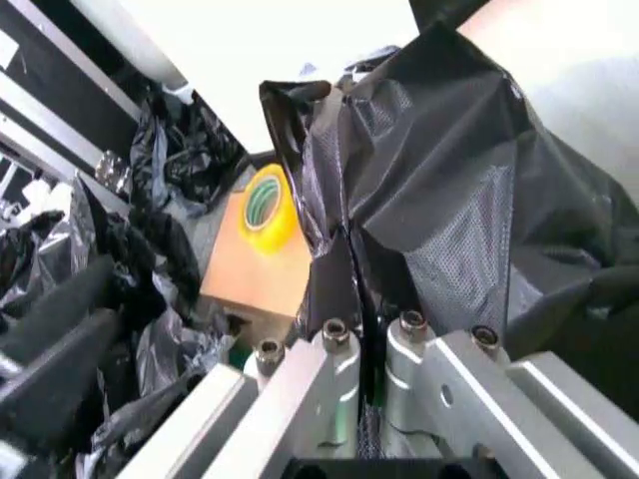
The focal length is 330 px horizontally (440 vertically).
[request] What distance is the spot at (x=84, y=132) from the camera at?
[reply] I'd estimate 85.1 cm.
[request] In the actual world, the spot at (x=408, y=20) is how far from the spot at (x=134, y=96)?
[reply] I get 86.9 cm.
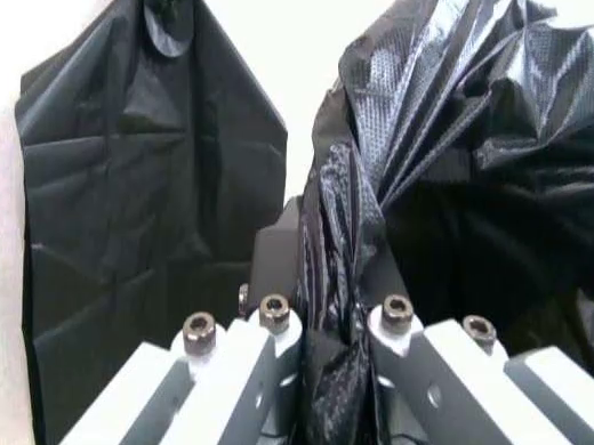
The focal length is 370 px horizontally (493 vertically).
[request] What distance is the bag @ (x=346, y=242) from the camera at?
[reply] I'd estimate 10.6 cm.
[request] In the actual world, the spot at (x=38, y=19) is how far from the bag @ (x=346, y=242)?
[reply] I get 32.2 cm.
